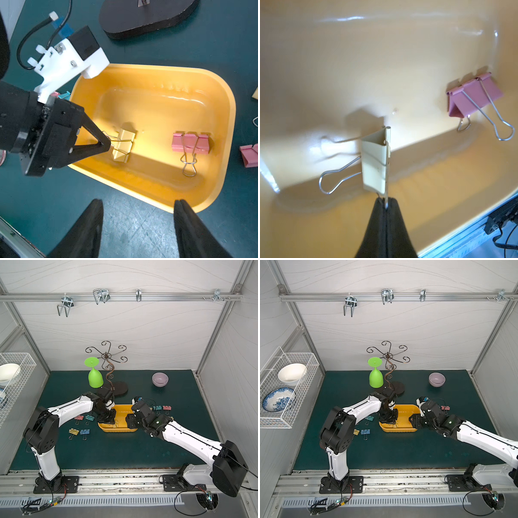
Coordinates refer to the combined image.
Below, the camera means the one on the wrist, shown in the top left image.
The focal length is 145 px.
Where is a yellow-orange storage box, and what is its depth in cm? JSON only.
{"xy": [230, 125], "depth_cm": 16.2}
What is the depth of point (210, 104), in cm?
23.1
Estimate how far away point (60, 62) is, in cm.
15.2
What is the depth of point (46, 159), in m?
0.140
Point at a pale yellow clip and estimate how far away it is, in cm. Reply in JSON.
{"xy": [124, 145], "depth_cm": 26.4}
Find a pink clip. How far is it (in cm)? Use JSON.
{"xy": [191, 144], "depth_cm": 21.9}
